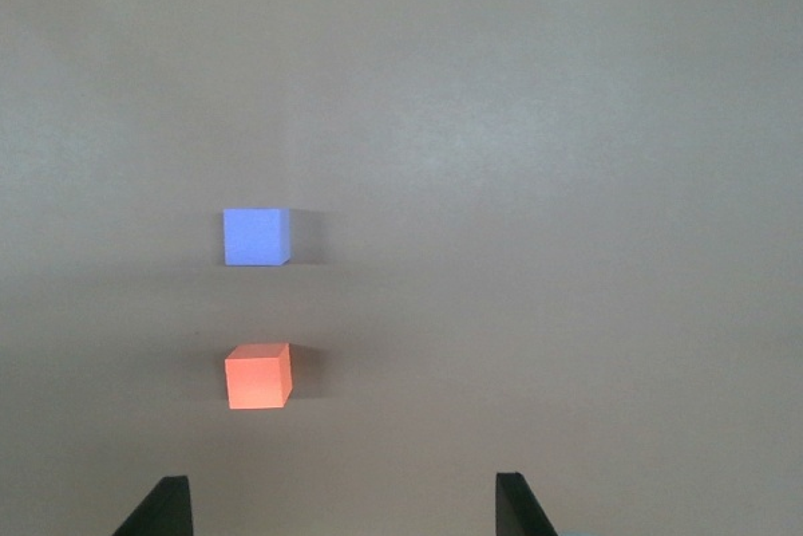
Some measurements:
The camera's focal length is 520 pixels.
With respect to the picture, does the orange block at pixel <257, 366> head down or up to reach the blue block at pixel <257, 235>?
=> up
would moving the gripper left put more distance between it and the blue block at pixel <257, 235>?
=> no
The orange block at pixel <257, 366>: move left or right to align with the gripper?
=> right
